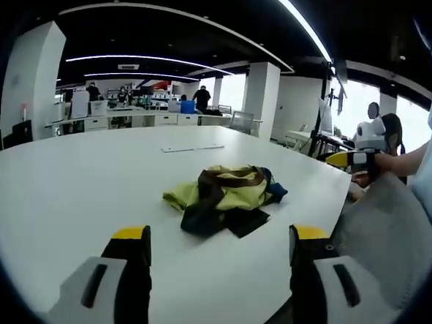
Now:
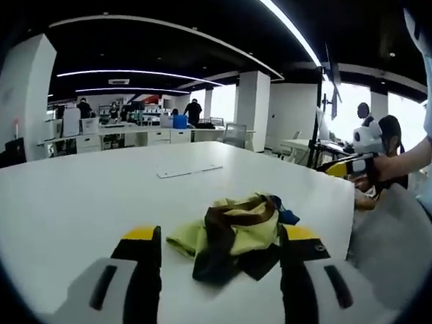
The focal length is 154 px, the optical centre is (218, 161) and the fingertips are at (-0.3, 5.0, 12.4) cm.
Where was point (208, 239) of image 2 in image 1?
[199, 195]
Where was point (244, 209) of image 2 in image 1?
[235, 175]
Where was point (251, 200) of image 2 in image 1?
[242, 169]
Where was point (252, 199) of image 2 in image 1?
[244, 168]
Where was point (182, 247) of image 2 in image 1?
[176, 201]
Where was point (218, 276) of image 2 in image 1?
[204, 229]
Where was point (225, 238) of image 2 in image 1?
[214, 195]
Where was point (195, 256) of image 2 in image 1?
[185, 209]
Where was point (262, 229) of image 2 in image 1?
[248, 192]
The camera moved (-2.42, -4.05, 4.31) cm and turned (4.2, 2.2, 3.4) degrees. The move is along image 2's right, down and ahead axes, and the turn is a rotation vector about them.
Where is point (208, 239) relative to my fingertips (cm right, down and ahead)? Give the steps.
Match in image 1: (199, 195)
Lens distortion: too large to triangulate
Estimated depth: about 22.6 cm
Right of the camera: about -1.6 cm
Down from the camera: about 12.5 cm
From the fingertips = (right, down, depth) - fingertips = (-1.6, 12.5, 22.6) - (-0.3, 5.0, 12.4) = (-1.3, 7.5, 10.2) cm
Would the fingertips close on that exact spot? no
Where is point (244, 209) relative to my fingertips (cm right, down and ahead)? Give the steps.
Match in image 1: (235, 175)
Lens distortion: too large to triangulate
Estimated depth: about 28.8 cm
Right of the camera: about 5.0 cm
Down from the camera: about 9.3 cm
From the fingertips = (right, down, depth) - fingertips = (5.0, 9.3, 28.8) - (-0.3, 5.0, 12.4) = (5.3, 4.3, 16.4) cm
Would the fingertips close on that exact spot? no
